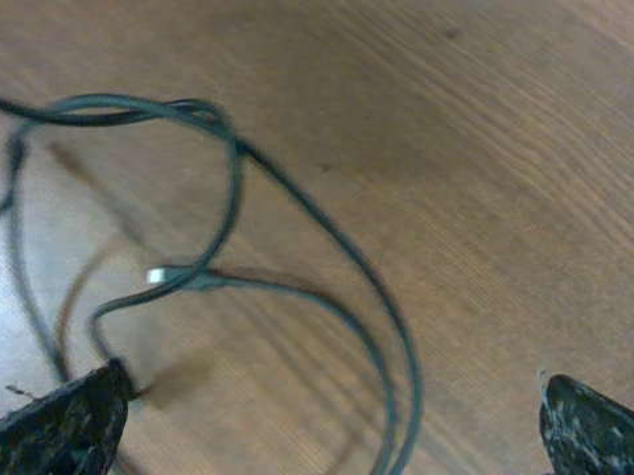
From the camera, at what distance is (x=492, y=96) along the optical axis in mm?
246

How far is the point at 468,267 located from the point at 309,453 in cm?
12.5

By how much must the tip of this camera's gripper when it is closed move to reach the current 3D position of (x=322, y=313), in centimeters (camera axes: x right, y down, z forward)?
(-0.1, 0.5, 13.1)

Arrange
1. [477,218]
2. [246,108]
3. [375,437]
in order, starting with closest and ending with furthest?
[375,437]
[477,218]
[246,108]

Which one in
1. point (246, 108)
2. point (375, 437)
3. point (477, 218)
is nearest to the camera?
point (375, 437)

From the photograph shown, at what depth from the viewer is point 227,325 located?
22.8cm

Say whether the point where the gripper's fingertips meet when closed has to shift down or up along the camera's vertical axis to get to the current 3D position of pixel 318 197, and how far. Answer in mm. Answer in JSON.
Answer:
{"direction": "up", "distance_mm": 57}

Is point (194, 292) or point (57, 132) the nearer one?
point (194, 292)

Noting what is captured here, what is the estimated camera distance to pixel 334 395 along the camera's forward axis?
21.7 centimetres

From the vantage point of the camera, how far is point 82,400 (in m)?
0.081

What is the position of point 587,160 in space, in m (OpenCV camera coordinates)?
(0.153, -0.044, 0.235)

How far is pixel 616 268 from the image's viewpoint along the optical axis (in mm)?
221

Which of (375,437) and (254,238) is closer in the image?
(375,437)

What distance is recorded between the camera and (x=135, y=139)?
0.831ft

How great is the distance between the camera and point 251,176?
0.802 feet

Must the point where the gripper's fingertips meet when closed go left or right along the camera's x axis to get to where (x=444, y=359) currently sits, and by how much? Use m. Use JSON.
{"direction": "right", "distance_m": 0.061}

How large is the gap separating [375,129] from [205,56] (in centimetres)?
11.4

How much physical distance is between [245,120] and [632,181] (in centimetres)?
22.3

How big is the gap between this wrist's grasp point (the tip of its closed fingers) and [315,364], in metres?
0.130

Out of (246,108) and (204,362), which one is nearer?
(204,362)

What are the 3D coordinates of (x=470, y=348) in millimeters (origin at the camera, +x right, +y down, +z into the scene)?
(79, 58, 217)

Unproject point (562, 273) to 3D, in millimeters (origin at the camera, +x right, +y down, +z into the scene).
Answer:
(131, 19, 222)

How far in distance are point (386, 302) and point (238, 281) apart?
0.261 feet

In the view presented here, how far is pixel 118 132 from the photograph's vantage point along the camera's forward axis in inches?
10.04

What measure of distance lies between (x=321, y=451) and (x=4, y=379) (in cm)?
16.9

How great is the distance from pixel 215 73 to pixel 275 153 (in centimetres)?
6.4

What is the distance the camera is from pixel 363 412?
0.702ft
